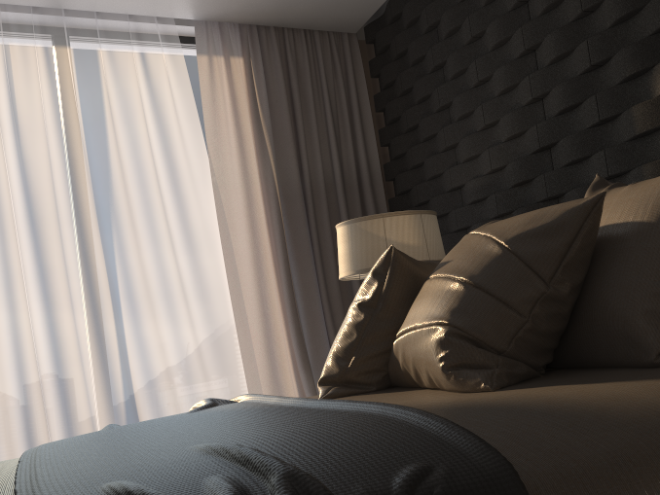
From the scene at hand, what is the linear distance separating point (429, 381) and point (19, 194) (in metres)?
2.77

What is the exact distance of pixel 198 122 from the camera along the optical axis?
4.55 metres

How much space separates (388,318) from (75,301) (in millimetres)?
2343

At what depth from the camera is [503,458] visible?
1.14m

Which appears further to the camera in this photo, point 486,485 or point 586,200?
point 586,200

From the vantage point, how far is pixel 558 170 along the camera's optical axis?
322cm

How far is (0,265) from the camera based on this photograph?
4015 mm

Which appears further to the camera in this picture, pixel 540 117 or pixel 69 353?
pixel 69 353

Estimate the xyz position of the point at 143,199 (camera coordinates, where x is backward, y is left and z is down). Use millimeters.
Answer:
(-4362, 906, -233)

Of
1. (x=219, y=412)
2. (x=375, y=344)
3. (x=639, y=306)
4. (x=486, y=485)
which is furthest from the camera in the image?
(x=375, y=344)

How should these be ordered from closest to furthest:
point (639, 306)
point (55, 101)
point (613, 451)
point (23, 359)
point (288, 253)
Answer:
point (613, 451) → point (639, 306) → point (23, 359) → point (55, 101) → point (288, 253)

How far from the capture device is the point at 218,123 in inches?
179

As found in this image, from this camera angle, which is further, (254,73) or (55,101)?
(254,73)

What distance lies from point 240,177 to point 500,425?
134 inches

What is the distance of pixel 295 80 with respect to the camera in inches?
188

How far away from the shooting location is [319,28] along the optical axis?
16.0 feet

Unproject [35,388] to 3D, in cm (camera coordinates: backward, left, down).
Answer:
(-395, 128, 62)

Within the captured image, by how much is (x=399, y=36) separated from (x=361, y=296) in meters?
2.50

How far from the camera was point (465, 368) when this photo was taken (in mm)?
1824

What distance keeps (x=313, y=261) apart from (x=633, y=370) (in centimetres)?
299

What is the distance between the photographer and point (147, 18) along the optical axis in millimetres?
4504

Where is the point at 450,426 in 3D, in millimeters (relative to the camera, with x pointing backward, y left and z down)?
(-1251, -177, 265)

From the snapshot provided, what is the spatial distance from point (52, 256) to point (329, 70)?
1842mm
